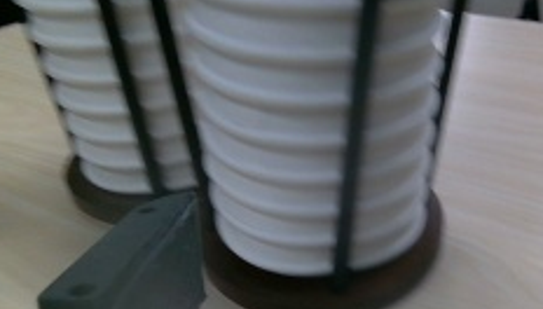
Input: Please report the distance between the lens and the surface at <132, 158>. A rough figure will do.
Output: 9 inches
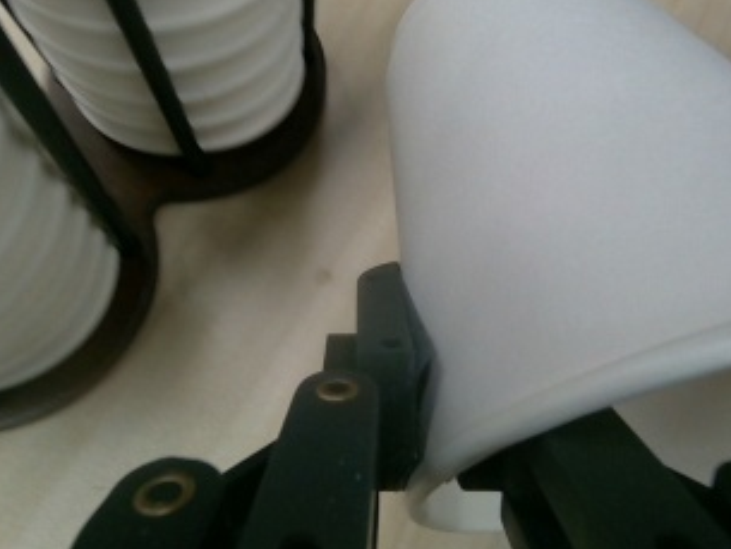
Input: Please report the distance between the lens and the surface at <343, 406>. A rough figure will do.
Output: 3 inches
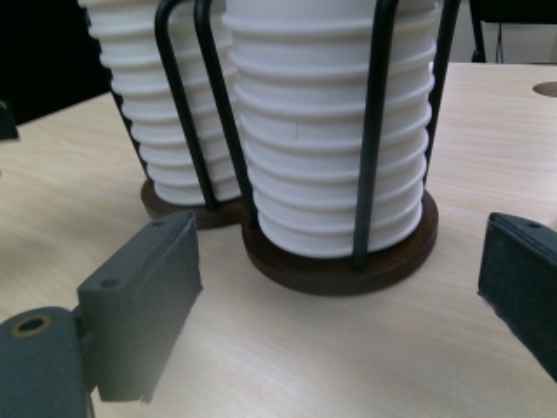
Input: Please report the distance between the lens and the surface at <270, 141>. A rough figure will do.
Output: 6 inches
